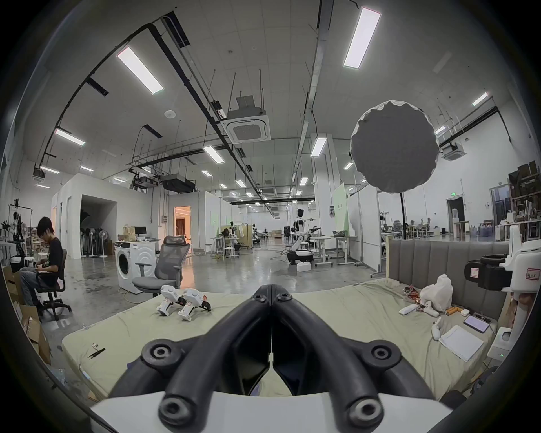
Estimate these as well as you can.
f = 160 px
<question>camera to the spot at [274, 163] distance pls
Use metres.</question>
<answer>8.092 m, roughly.</answer>
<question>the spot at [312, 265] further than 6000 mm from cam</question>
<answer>No</answer>
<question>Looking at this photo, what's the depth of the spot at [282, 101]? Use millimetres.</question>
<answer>Depth: 4470 mm.</answer>
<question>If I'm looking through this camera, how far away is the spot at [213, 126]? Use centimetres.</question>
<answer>It's about 349.8 cm away.</answer>
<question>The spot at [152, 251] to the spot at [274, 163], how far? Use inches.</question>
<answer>It's about 280.8 in.</answer>
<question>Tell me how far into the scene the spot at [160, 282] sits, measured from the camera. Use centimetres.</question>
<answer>It's about 145.8 cm away.</answer>
